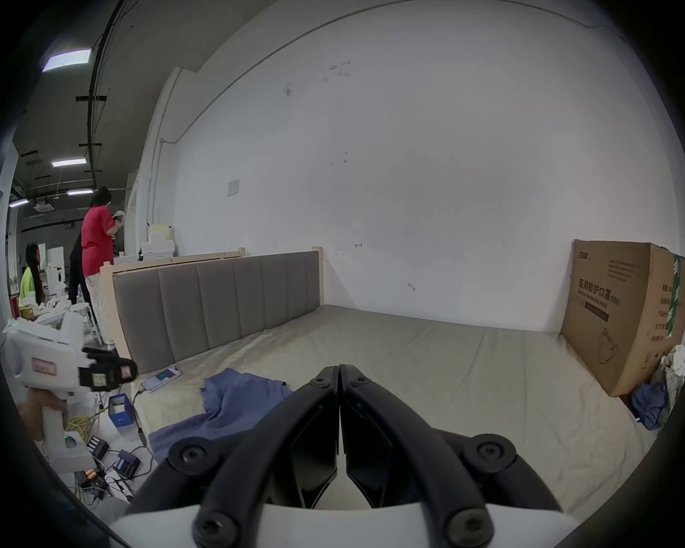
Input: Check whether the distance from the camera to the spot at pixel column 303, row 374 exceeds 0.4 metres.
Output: yes
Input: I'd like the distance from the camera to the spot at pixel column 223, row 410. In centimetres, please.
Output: approximately 38.1 centimetres
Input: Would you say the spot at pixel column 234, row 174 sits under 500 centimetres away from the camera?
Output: yes
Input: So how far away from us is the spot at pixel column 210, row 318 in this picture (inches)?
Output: approximately 28.3 inches
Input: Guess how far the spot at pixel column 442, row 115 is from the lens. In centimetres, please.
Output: approximately 88.1 centimetres
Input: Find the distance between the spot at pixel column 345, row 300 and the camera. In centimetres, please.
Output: approximately 136.3 centimetres
